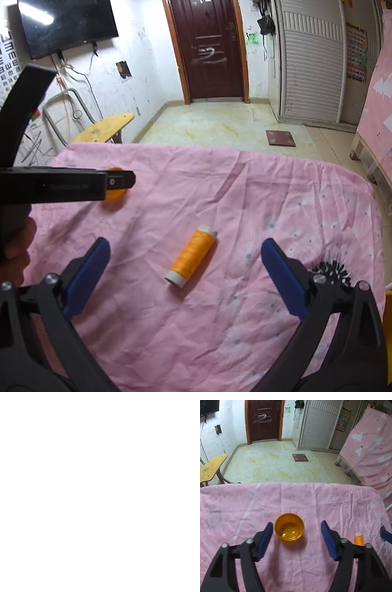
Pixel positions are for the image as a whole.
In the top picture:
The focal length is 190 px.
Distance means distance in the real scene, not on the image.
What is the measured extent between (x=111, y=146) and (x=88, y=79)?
1.218 meters

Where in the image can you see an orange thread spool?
[193, 256]

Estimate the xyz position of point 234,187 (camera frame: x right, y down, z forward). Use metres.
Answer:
(0.040, -0.008, 0.191)

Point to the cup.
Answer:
[114, 194]

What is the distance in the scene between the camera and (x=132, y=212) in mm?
193

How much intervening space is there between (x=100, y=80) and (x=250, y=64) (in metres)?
1.749

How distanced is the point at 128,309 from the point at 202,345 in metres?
0.065

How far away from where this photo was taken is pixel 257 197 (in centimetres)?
18.0

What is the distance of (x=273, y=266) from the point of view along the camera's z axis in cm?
9.6

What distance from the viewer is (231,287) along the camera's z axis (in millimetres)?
127

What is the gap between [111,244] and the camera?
0.551ft

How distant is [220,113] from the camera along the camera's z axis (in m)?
2.040

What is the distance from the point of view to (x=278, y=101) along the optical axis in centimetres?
160.7

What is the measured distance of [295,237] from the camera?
0.145m

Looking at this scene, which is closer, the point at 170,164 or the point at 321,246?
the point at 321,246

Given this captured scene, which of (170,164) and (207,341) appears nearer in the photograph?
(207,341)

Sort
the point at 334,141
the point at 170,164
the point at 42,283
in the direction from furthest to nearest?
the point at 334,141 > the point at 170,164 > the point at 42,283

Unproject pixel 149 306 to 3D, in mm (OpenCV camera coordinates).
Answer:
(-35, 87, 124)

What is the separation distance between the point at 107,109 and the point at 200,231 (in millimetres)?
1532
